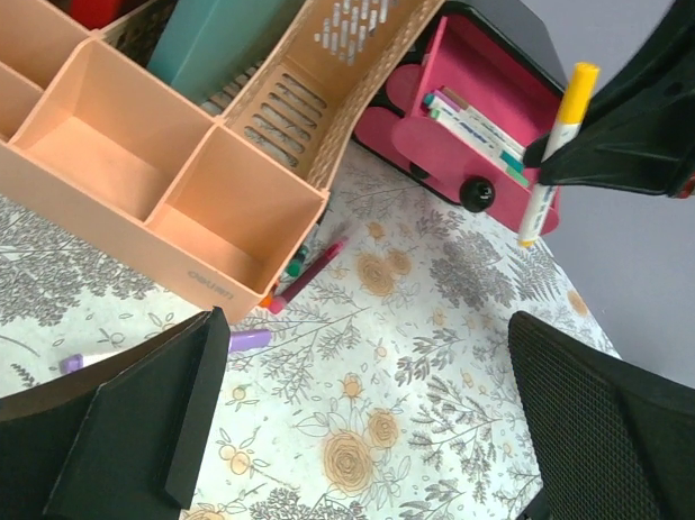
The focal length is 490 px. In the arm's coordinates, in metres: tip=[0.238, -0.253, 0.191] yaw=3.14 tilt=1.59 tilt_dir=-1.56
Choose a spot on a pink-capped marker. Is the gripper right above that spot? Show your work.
Pink-capped marker: pixel (281, 300)
Where the gripper would land: (168, 468)
Error right in the image ≈ 0.046 m
Error up in the image ≈ 0.126 m
Image right, in the arm's axes = (cos(yaw), sin(yaw)) = (cos(3.14), sin(3.14)) = (-1.000, 0.002)
Image up, in the arm's axes = (-sin(yaw), cos(yaw)) = (-0.002, -1.000)
Move = error right × image right + error up × image up = 0.046 × (-1.000, 0.002) + 0.126 × (-0.002, -1.000) = (-0.046, -0.126) m
New position = tip + move = (0.238, -0.253) + (-0.046, -0.126) = (0.192, -0.379) m
Distance to move = √((-0.046)² + (-0.126)²) = 0.134 m
Lined up (within 0.02 m)? 0.134 ≥ 0.02, so no
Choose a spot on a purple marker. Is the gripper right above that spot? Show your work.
Purple marker: pixel (252, 339)
Where the gripper would land: (168, 468)
Error right in the image ≈ 0.030 m
Error up in the image ≈ 0.086 m
Image right, in the arm's axes = (cos(yaw), sin(yaw)) = (cos(3.14), sin(3.14)) = (-1.000, 0.002)
Image up, in the arm's axes = (-sin(yaw), cos(yaw)) = (-0.002, -1.000)
Move = error right × image right + error up × image up = 0.030 × (-1.000, 0.002) + 0.086 × (-0.002, -1.000) = (-0.030, -0.086) m
New position = tip + move = (0.238, -0.253) + (-0.030, -0.086) = (0.208, -0.339) m
Distance to move = √((-0.030)² + (-0.086)²) = 0.091 m
Lined up (within 0.02 m)? 0.091 ≥ 0.02, so no
